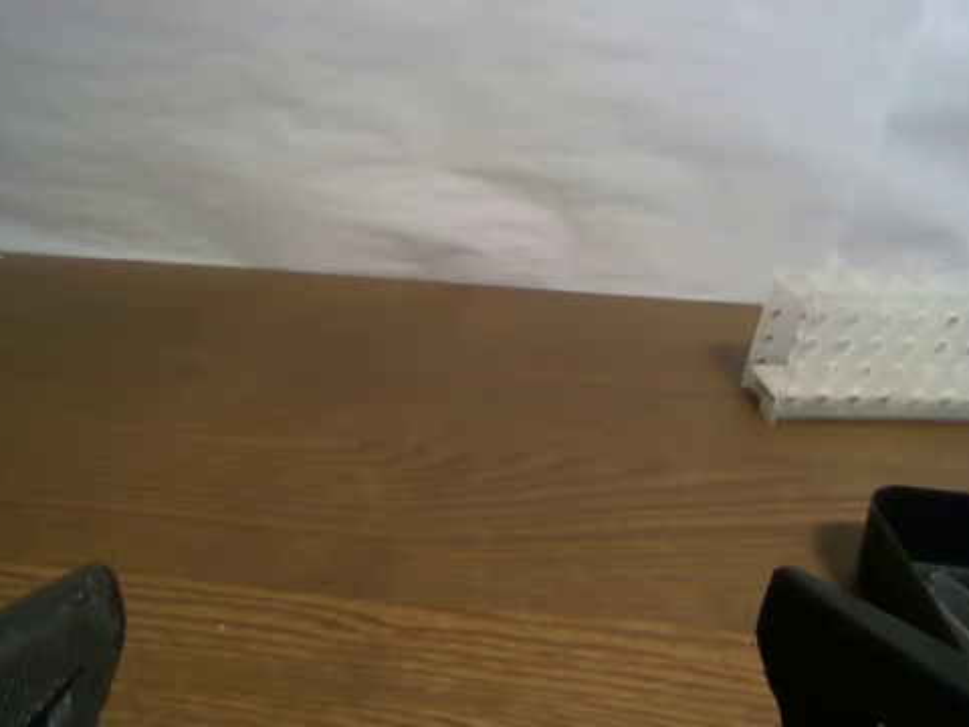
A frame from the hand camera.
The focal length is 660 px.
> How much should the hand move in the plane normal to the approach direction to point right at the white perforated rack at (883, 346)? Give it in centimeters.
right by 27.0 cm / down by 10.4 cm
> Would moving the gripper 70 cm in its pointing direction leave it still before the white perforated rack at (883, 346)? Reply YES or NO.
NO
